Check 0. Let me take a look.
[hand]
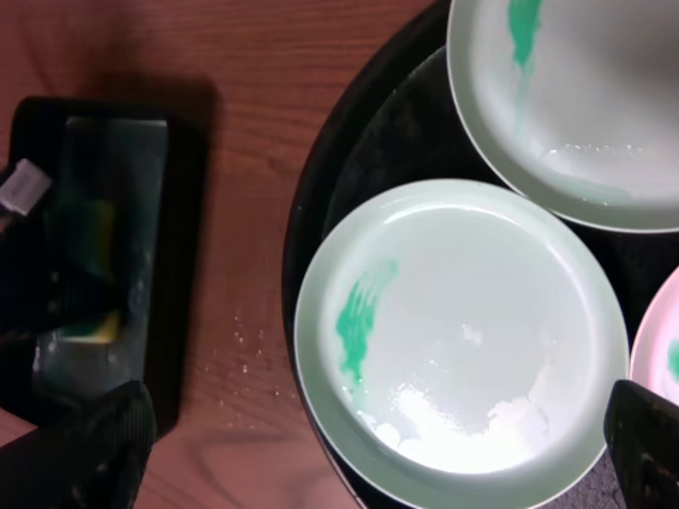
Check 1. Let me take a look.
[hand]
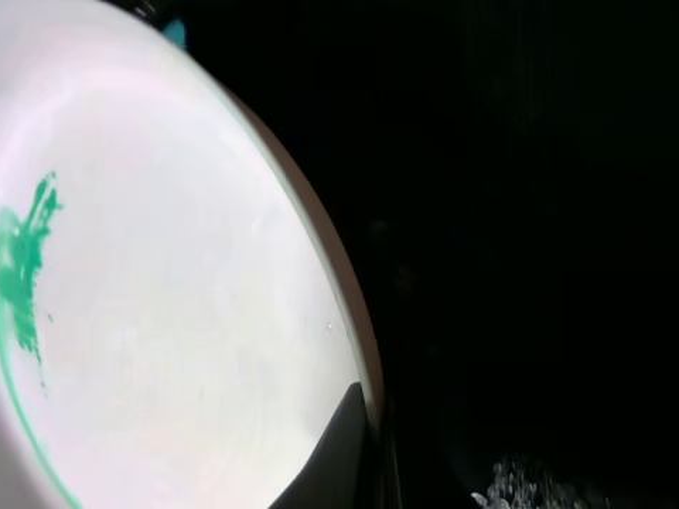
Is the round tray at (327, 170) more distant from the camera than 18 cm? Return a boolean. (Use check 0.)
true
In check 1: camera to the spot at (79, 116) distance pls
Roughly 14 cm.
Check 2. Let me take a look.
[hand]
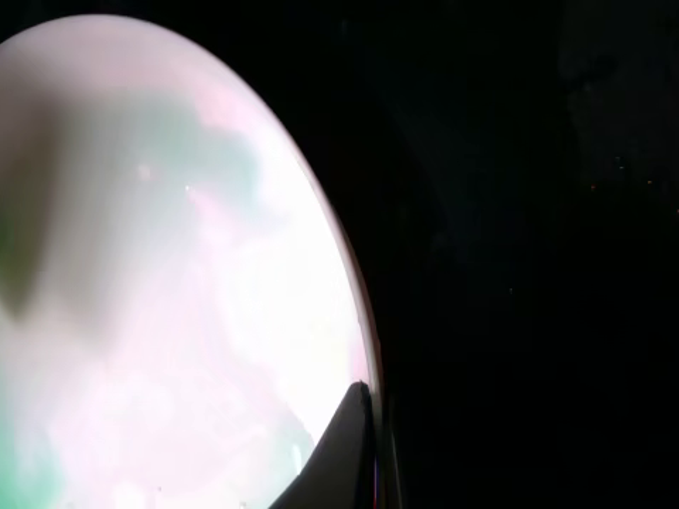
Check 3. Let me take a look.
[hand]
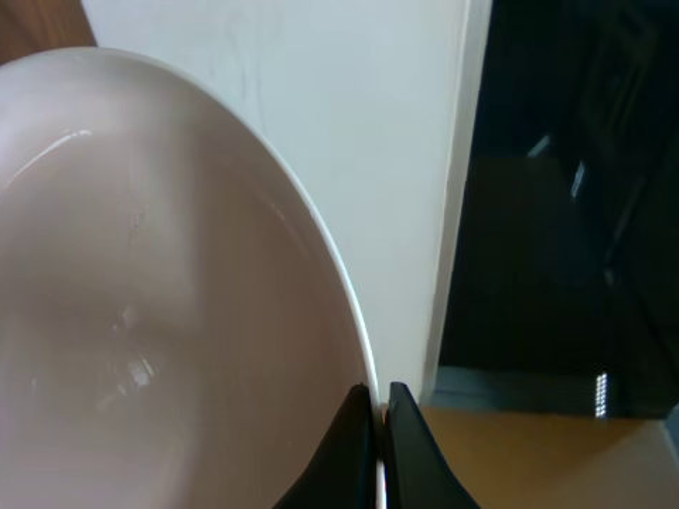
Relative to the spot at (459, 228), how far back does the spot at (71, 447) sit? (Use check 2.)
It's 5 cm deeper.
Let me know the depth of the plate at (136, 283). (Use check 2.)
About 13 cm from the camera.
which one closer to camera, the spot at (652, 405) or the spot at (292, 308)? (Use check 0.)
The spot at (652, 405) sits closer.
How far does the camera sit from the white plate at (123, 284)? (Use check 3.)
Roughly 14 cm.
